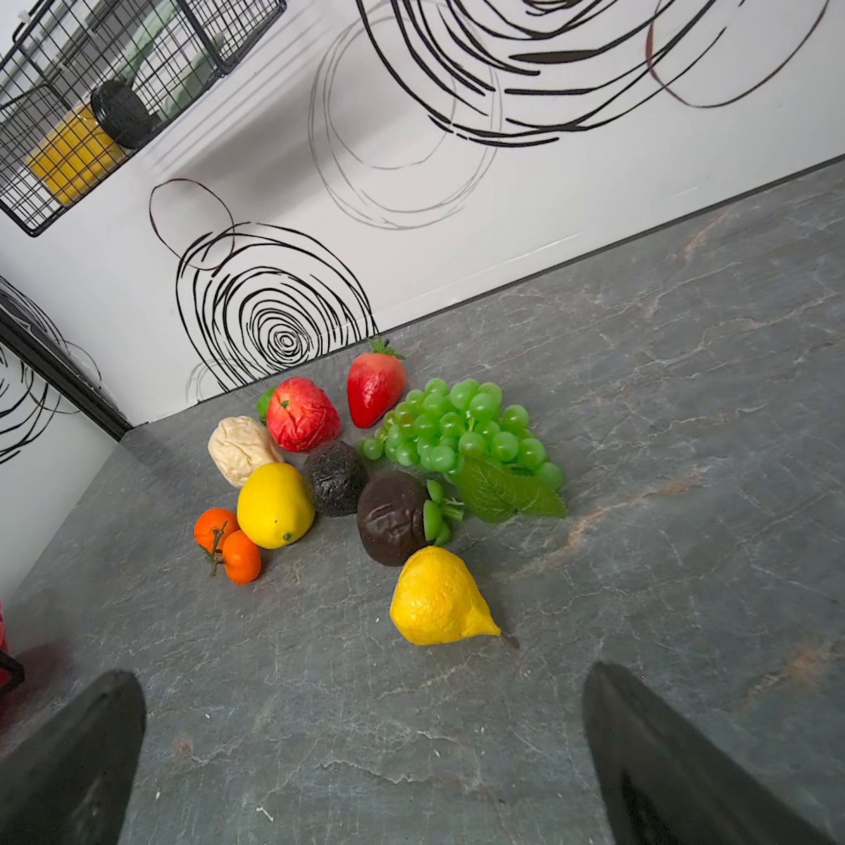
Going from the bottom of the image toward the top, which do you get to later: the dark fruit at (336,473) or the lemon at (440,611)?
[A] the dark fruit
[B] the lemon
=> A
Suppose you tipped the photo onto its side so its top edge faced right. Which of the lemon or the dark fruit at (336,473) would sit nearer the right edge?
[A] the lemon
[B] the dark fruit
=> B
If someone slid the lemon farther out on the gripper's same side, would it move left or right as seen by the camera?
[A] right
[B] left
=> A
